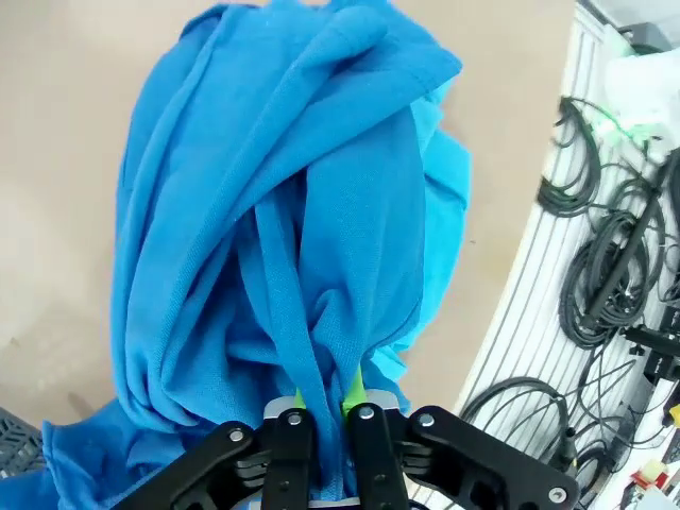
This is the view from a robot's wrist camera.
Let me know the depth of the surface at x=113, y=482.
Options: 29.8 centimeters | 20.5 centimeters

20.5 centimeters

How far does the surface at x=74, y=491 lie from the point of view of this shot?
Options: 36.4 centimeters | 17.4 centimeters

17.4 centimeters

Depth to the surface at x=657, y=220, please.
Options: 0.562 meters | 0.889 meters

0.562 meters

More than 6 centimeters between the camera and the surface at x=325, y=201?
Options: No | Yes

Yes

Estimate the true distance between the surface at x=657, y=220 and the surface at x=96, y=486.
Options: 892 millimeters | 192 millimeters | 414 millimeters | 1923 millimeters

892 millimeters

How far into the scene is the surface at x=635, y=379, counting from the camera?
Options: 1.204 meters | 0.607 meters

0.607 meters

